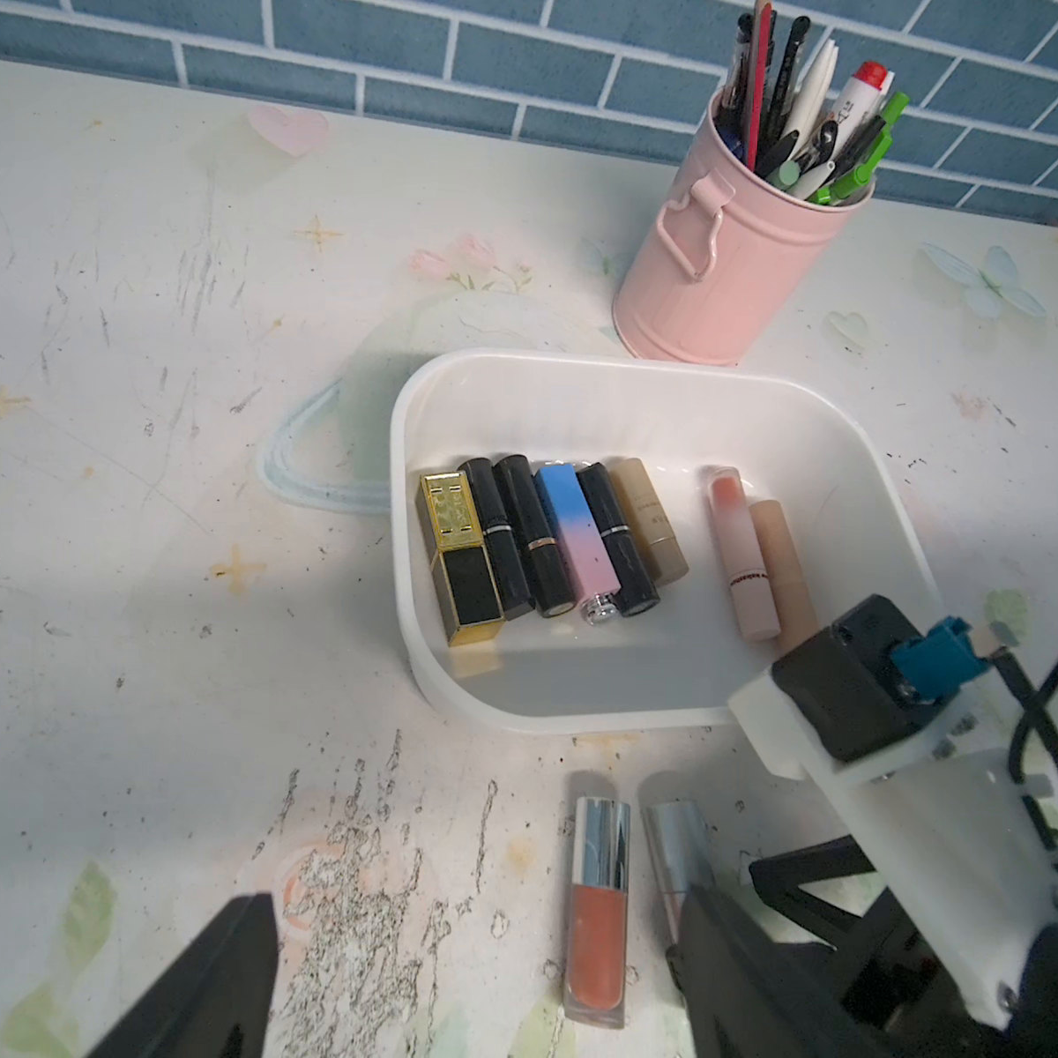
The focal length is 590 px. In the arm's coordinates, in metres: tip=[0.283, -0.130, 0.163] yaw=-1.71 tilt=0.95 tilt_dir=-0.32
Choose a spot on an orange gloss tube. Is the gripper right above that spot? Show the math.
Orange gloss tube: pixel (603, 817)
Where the gripper would land: (380, 889)
Offset right in the image ≈ 0.094 m
Offset up in the image ≈ 0.025 m
Image right, in the arm's axes = (cos(yaw), sin(yaw)) = (cos(-1.71), sin(-1.71)) = (-0.139, -0.990)
Image up, in the arm's axes = (-sin(yaw), cos(yaw)) = (0.990, -0.139)
Move = offset right × image right + offset up × image up = 0.094 × (-0.139, -0.990) + 0.025 × (0.990, -0.139) = (0.012, -0.097) m
New position = tip + move = (0.283, -0.130) + (0.012, -0.097) = (0.295, -0.227) m
Distance to move = √(0.012² + (-0.097)²) = 0.098 m
Lined up (within 0.02 m)? 0.098 ≥ 0.02, so no
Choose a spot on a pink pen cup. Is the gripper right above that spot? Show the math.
Pink pen cup: pixel (733, 244)
Where the gripper would land: (380, 889)
Offset right in the image ≈ 0.155 m
Offset up in the image ≈ 0.279 m
Image right, in the arm's axes = (cos(yaw), sin(yaw)) = (cos(-1.71), sin(-1.71)) = (-0.139, -0.990)
Image up, in the arm's axes = (-sin(yaw), cos(yaw)) = (0.990, -0.139)
Move = offset right × image right + offset up × image up = 0.155 × (-0.139, -0.990) + 0.279 × (0.990, -0.139) = (0.255, -0.192) m
New position = tip + move = (0.283, -0.130) + (0.255, -0.192) = (0.538, -0.322) m
Distance to move = √(0.255² + (-0.192)²) = 0.319 m
Lined up (within 0.02 m)? 0.319 ≥ 0.02, so no
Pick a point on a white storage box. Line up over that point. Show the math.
White storage box: pixel (656, 670)
Where the gripper would land: (380, 889)
Offset right in the image ≈ 0.132 m
Offset up in the image ≈ 0.090 m
Image right, in the arm's axes = (cos(yaw), sin(yaw)) = (cos(-1.71), sin(-1.71)) = (-0.139, -0.990)
Image up, in the arm's axes = (-sin(yaw), cos(yaw)) = (0.990, -0.139)
Move = offset right × image right + offset up × image up = 0.132 × (-0.139, -0.990) + 0.090 × (0.990, -0.139) = (0.071, -0.143) m
New position = tip + move = (0.283, -0.130) + (0.071, -0.143) = (0.354, -0.273) m
Distance to move = √(0.071² + (-0.143)²) = 0.160 m
Lined up already (within 0.02 m)? 0.160 ≥ 0.02, so no
